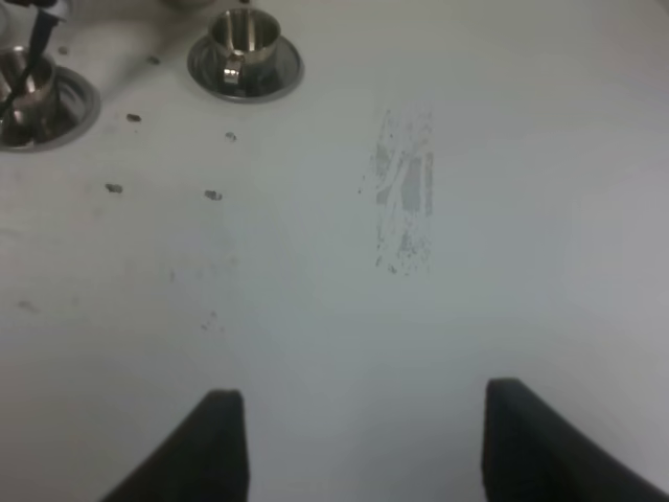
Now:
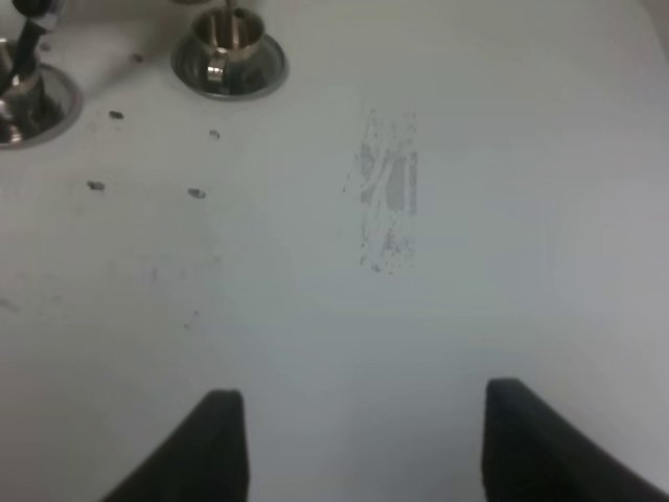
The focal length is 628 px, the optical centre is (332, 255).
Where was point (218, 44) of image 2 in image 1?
[235, 46]
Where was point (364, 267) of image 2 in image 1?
[380, 268]
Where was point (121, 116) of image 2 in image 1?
[139, 119]
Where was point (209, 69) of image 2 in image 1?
[225, 71]
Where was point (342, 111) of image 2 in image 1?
[357, 112]
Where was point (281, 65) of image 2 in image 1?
[297, 66]
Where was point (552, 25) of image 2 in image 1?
[569, 24]
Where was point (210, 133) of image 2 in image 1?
[226, 135]
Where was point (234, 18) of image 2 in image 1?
[250, 20]
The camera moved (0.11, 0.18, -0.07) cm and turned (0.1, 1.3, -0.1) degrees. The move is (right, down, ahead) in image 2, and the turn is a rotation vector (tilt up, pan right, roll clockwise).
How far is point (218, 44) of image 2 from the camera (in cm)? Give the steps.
Match in image 1: (235, 46)
Lens distortion: small
With the camera's turn undone = (235, 46) rotated by (-0.1, -1.3, 0.1) degrees = (221, 46)
Parallax in x = 221 - 218 = 3 px, too small to triangulate
Depth by eye ≈ 55.8 cm
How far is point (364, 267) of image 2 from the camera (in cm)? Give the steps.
Match in image 1: (380, 268)
Lens distortion: small
With the camera's turn undone = (380, 268) rotated by (-0.1, -1.3, 0.1) degrees = (366, 269)
Parallax in x = 366 - 364 = 2 px, too small to triangulate
Depth by eye ≈ 45.6 cm
